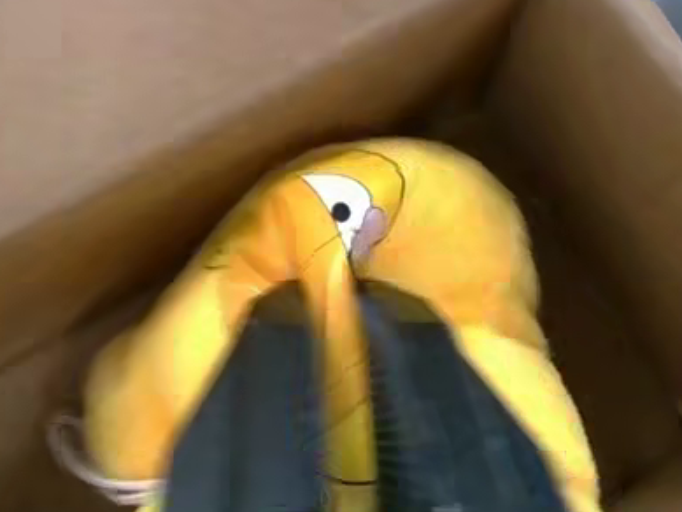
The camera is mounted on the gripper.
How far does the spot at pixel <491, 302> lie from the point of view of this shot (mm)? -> I'd estimate 113mm.
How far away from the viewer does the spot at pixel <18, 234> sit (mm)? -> The spot at pixel <18, 234> sits about 92mm away.
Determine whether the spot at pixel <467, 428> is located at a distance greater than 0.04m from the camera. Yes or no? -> Yes
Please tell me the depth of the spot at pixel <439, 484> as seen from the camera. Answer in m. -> That's 0.062m.
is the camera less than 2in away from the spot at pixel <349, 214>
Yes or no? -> No
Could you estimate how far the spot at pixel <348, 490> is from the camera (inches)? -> About 3.3in from the camera.
